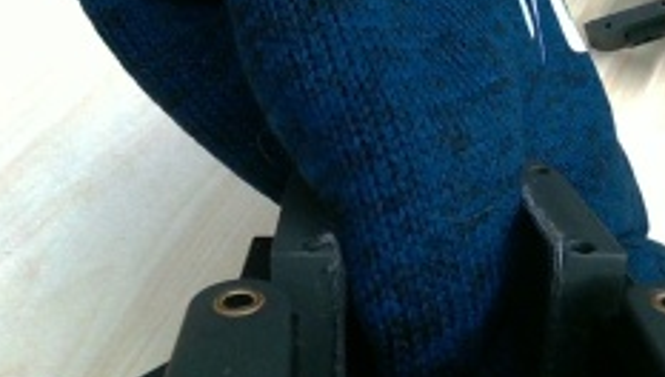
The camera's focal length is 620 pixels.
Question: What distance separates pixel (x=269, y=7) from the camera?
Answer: 0.078 m

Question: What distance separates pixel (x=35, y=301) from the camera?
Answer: 0.219 m

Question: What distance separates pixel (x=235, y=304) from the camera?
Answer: 0.074 m

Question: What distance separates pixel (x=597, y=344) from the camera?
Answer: 0.077 m

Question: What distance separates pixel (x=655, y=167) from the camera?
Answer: 0.304 m

